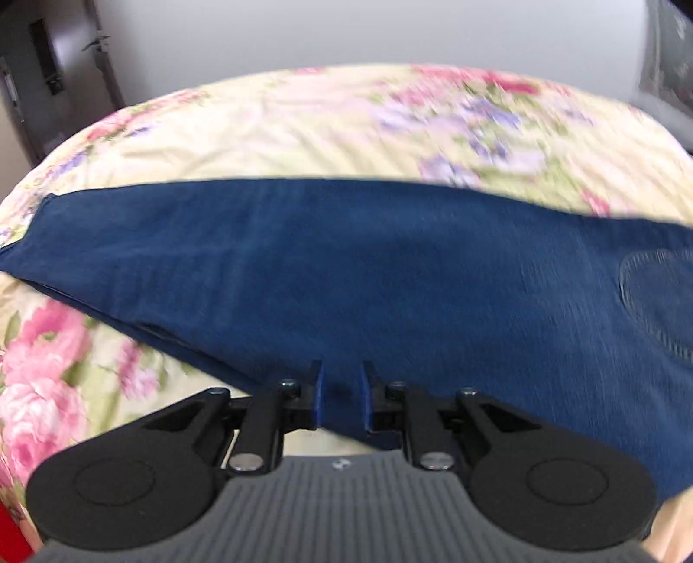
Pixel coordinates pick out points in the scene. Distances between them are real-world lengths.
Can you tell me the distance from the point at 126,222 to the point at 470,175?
377mm

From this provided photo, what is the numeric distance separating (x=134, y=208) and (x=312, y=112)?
28.2 cm

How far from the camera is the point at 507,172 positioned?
29.5 centimetres

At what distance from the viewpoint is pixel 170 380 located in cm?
18.9

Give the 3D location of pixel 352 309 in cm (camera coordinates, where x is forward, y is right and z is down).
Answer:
(19.9, 0.6, 1.0)

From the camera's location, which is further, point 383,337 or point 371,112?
point 371,112

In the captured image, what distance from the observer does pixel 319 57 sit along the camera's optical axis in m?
1.430

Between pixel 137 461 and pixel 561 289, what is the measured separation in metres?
0.243

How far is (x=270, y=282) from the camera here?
0.224m

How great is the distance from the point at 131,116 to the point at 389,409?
36.20 inches

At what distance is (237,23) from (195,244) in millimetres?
1884

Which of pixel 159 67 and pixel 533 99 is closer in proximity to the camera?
pixel 533 99

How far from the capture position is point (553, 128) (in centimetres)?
36.2

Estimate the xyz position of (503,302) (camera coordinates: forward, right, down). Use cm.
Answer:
(18.8, 10.1, 0.6)

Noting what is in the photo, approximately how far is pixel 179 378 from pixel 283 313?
3.28 inches

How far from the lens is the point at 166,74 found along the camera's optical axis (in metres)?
1.605

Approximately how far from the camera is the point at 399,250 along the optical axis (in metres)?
0.229

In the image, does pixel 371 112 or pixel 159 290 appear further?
pixel 371 112

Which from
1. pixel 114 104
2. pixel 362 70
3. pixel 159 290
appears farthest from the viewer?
pixel 114 104

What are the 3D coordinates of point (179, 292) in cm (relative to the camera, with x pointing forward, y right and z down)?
(23.0, -12.6, 0.0)

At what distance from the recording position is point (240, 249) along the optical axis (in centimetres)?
25.0

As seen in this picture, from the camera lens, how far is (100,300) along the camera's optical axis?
23.5 cm

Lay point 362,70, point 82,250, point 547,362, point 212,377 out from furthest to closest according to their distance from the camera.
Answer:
1. point 362,70
2. point 82,250
3. point 212,377
4. point 547,362
